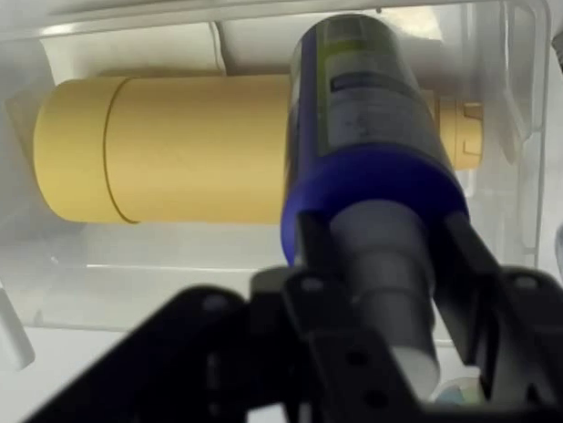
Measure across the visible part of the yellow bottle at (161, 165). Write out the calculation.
True size ≈ 8.6 cm
Edge pixels: (161, 77), (161, 221)
Apparent size = 221 − 77 = 144 px
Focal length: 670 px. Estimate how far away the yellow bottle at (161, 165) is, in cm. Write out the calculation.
Depth = focal length × true size ÷ apparent size = 670 × 8.6 ÷ 144 = 40.0 cm
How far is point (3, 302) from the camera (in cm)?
42.7
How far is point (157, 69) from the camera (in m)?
0.44
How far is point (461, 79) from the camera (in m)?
0.40
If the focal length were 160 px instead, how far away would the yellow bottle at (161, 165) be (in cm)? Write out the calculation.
Depth = focal length × true size ÷ apparent size = 160 × 8.6 ÷ 144 = 9.6 cm
